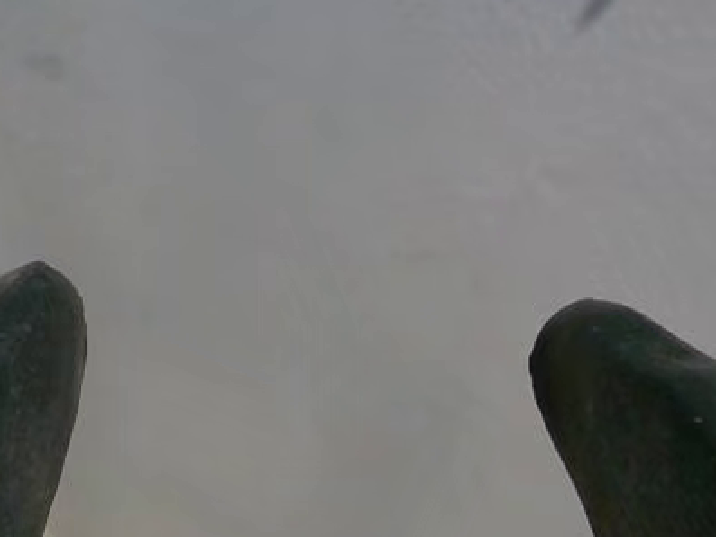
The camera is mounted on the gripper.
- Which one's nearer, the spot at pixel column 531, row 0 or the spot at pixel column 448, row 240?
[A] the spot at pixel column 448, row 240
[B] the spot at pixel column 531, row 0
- [B]
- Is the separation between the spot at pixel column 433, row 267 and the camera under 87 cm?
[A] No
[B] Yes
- [B]
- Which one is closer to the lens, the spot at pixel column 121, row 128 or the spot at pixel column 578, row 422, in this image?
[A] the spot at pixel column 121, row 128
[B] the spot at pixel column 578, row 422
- [B]
